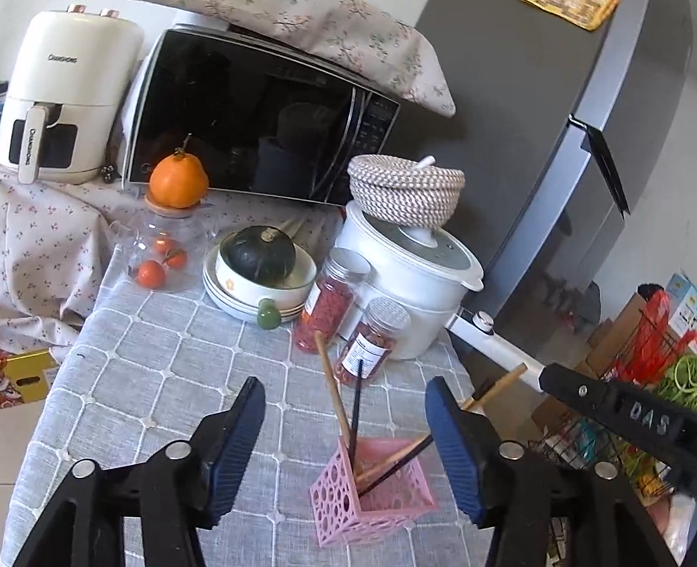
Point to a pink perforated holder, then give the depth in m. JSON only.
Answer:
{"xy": [370, 498], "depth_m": 0.280}

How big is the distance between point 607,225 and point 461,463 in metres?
1.086

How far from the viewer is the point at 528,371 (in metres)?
0.482

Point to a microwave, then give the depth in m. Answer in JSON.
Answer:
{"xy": [249, 115], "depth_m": 0.478}

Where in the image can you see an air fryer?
(66, 99)

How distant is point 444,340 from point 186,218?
50.3 cm

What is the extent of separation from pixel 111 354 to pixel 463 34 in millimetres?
978

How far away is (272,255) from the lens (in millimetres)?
470

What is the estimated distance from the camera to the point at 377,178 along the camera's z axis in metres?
0.447

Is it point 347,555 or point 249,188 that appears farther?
point 249,188

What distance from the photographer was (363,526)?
231mm

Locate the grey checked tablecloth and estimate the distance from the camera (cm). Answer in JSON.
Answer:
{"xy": [171, 358], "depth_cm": 36.4}

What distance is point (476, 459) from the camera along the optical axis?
7.5cm

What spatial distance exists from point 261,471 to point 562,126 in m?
0.736

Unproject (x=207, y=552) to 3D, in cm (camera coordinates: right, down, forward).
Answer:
(-12.2, 22.9, 20.4)

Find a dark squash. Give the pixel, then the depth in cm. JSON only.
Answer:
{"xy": [259, 265], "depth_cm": 45.9}

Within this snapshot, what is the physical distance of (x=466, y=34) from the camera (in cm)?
65.4

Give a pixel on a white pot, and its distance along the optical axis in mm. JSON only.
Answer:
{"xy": [403, 282], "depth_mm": 447}

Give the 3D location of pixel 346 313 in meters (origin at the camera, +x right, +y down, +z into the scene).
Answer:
(-0.003, 0.041, 0.460)

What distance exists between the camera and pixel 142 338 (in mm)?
367

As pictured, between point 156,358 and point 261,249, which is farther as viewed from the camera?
point 261,249

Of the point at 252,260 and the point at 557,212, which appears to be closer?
the point at 252,260

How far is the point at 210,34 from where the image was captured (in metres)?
0.357
